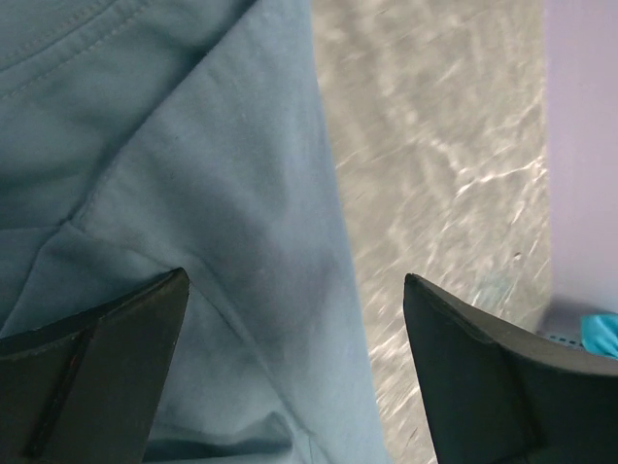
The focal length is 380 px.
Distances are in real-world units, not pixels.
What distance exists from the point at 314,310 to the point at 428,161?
0.13 meters

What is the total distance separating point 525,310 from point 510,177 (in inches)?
10.25

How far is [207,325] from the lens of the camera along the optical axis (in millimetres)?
161

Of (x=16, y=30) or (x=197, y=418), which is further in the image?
(x=197, y=418)

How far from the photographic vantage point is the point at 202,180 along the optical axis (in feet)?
0.46

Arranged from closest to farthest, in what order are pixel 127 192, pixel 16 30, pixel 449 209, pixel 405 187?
1. pixel 16 30
2. pixel 127 192
3. pixel 405 187
4. pixel 449 209

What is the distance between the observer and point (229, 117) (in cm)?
14.4

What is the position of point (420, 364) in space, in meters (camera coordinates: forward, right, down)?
(0.124, 0.037, 0.043)

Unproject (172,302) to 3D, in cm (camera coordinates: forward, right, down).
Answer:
(13.5, -4.9, 2.5)

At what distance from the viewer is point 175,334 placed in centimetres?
13.9

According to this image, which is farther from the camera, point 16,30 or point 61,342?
point 16,30

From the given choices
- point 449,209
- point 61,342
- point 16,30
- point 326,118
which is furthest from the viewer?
point 449,209

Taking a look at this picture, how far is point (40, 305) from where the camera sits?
0.12m

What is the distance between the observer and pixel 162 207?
0.445ft

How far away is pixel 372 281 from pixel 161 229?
151mm

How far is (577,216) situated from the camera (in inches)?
18.06

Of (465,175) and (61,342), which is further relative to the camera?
(465,175)

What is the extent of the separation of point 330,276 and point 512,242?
11.73 inches

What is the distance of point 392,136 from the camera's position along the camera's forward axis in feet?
0.73

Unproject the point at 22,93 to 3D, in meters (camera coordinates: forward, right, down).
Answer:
(0.103, -0.079, -0.038)

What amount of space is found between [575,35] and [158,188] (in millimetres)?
356

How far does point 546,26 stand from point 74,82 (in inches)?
14.34

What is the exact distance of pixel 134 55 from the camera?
12.0 cm
